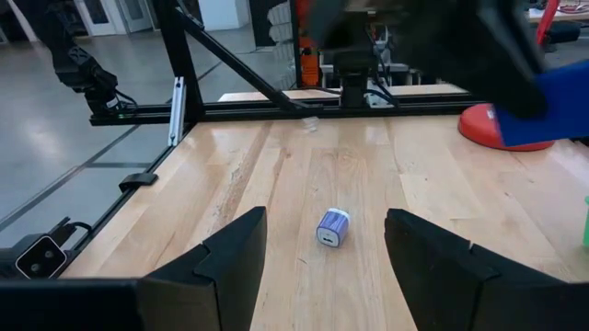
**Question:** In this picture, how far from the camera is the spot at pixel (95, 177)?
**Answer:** Its depth is about 209.5 cm.

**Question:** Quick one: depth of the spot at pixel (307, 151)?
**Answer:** Estimated at 53.4 cm.

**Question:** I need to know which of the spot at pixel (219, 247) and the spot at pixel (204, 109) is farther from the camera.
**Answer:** I think the spot at pixel (204, 109).

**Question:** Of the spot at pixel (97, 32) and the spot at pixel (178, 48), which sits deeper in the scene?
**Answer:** It would be the spot at pixel (97, 32).

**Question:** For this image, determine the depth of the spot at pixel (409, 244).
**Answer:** Looks like 8.6 cm.

